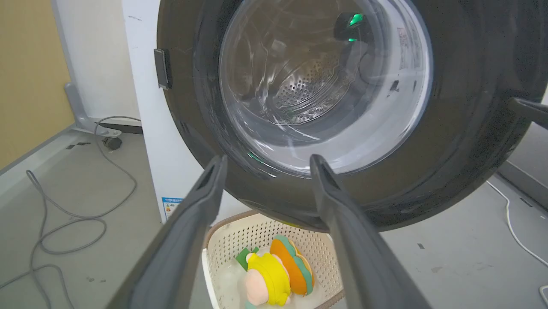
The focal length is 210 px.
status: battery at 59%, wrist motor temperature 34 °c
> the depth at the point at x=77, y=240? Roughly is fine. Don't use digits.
fifty-six centimetres
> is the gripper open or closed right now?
the gripper is open, with a gap between its two fingers.
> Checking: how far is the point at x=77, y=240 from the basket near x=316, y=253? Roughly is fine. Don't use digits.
sixty-six centimetres
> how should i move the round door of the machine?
swing it gently on its hinge
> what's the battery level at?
the battery is at 59%.
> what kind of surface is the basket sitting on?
a plain grey floor
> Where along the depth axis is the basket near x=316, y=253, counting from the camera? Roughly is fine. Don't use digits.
fifty-five centimetres
